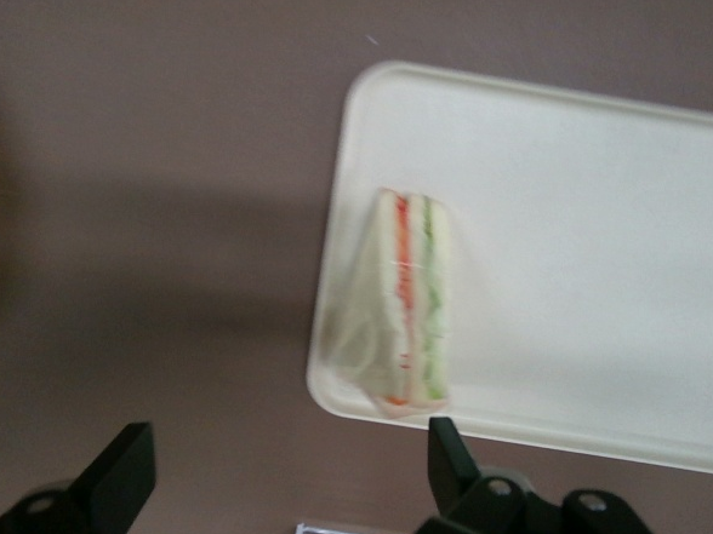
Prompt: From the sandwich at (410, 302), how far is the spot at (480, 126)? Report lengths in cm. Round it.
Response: 14 cm

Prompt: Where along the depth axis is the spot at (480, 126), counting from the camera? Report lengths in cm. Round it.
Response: 33 cm

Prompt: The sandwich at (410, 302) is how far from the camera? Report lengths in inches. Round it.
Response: 14 in

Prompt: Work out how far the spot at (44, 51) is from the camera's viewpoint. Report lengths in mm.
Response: 328 mm

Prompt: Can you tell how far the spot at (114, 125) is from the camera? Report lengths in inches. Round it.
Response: 13 in

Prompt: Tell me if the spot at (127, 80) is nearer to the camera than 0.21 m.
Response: Nope

